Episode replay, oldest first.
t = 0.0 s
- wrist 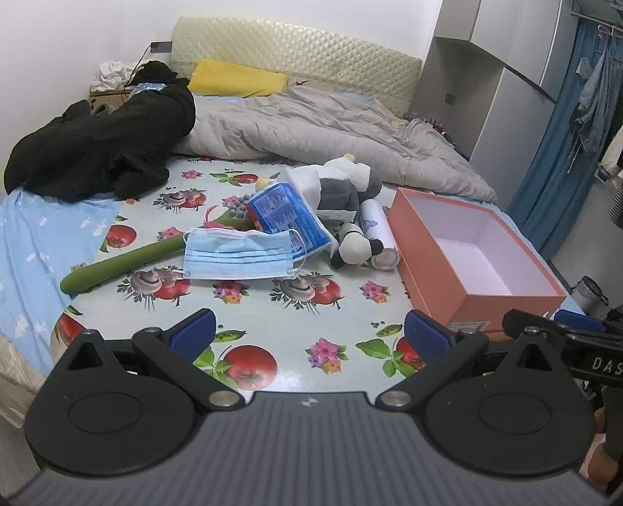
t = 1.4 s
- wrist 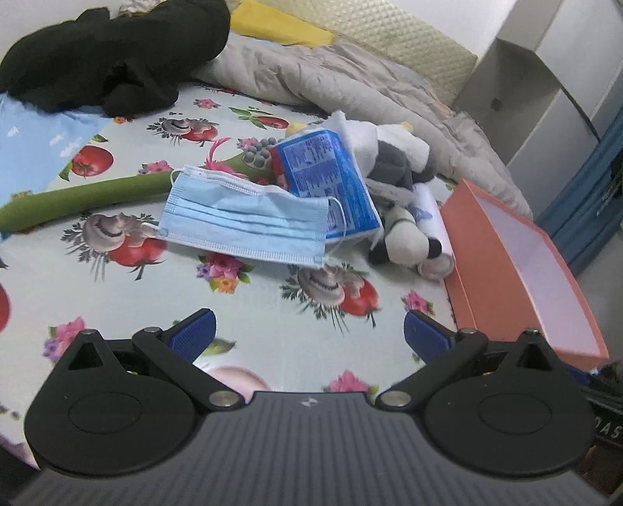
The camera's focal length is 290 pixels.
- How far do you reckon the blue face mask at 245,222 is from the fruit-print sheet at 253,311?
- ~97 millimetres
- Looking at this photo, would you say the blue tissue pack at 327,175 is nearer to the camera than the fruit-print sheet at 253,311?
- no
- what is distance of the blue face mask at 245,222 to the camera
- ~311 millimetres
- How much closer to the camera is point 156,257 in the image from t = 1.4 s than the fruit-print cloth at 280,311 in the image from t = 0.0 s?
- 172 millimetres
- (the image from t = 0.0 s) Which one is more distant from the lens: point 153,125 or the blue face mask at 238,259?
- point 153,125
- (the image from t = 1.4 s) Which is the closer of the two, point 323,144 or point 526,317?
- point 526,317
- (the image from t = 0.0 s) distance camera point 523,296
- ~390 millimetres
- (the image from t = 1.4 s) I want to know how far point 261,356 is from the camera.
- ~250 millimetres
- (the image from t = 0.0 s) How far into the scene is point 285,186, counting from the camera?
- ~532 millimetres
